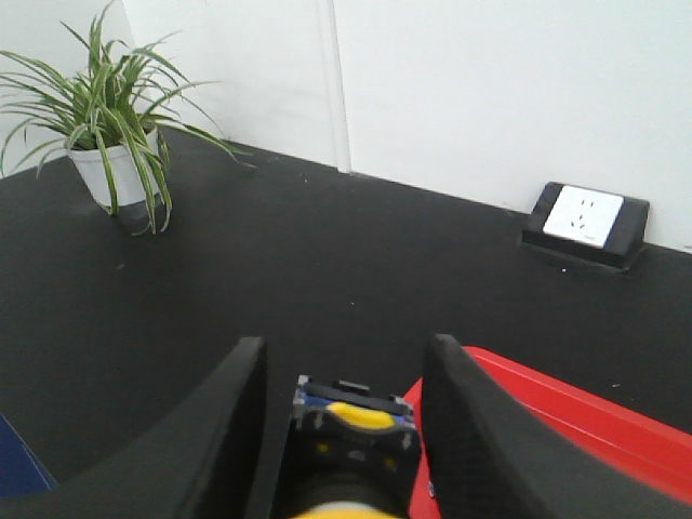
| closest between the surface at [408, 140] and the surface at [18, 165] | the surface at [408, 140] |
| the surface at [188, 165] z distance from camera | 50 inches |
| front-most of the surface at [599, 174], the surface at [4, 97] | the surface at [599, 174] |
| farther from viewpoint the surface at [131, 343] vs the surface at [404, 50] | the surface at [404, 50] |
